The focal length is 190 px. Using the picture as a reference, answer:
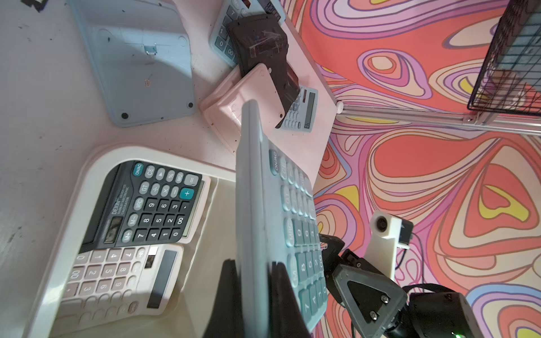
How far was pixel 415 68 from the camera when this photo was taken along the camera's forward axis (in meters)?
0.51

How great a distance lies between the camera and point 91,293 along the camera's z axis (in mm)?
258

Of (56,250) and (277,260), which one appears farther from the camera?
(56,250)

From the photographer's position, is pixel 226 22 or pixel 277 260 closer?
pixel 277 260

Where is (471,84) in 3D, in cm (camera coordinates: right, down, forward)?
(52.8, -20.3, 49.8)

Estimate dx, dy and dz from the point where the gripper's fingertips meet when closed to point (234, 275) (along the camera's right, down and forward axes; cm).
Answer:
(-1.5, -0.9, -1.8)

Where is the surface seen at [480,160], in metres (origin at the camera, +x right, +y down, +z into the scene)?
(0.644, -0.018, 0.581)

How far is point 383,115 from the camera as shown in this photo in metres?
0.76

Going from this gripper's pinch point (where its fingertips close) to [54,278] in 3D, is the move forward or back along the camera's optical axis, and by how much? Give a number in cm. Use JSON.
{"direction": "forward", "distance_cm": 4.0}

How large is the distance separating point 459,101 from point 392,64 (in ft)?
0.83

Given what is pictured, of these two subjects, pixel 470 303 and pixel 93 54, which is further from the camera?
pixel 470 303

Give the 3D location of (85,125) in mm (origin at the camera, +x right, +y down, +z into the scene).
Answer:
(-228, -47, 231)

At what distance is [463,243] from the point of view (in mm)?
561

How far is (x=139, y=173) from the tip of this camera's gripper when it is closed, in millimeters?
237

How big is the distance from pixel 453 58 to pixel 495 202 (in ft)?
1.34

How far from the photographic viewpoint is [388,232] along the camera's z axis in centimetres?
26.6

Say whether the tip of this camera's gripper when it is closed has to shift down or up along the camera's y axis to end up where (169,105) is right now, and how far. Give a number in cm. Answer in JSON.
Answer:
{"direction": "up", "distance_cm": 13.7}

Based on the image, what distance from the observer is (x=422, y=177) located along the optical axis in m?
0.65

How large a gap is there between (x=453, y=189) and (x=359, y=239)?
0.33 metres

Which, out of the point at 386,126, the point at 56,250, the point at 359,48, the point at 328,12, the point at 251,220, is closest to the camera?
the point at 251,220

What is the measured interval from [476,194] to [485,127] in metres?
0.20

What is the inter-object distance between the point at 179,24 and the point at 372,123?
0.76m

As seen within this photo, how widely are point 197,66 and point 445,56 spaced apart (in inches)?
22.24

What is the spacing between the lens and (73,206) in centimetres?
13.5

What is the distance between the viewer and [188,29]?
0.29m

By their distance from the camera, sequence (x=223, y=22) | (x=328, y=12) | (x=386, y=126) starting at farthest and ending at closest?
(x=386, y=126) > (x=328, y=12) > (x=223, y=22)

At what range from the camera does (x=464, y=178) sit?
592 mm
